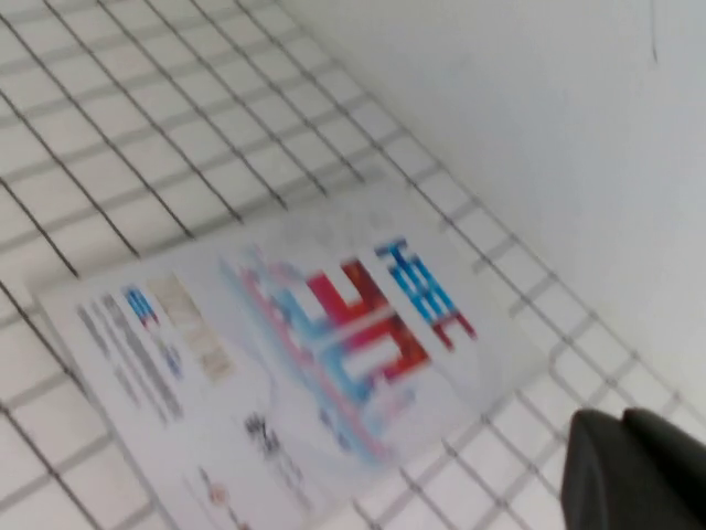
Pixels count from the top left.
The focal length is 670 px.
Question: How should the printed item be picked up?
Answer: Gently by an edge, without creasing it

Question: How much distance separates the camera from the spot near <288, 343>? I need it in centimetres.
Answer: Somewhere near 44.1 cm.

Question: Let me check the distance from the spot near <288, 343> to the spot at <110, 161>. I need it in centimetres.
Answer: About 18.4 cm.

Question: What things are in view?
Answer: There is a printed sheet or card, a dark wire grid, a plain white surface and part of a dark gripper.

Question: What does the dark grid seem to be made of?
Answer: Thin metal wire

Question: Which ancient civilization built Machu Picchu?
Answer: Machu Picchu was built by the Inca.

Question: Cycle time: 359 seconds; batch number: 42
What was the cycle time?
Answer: The cycle time was 359 seconds.

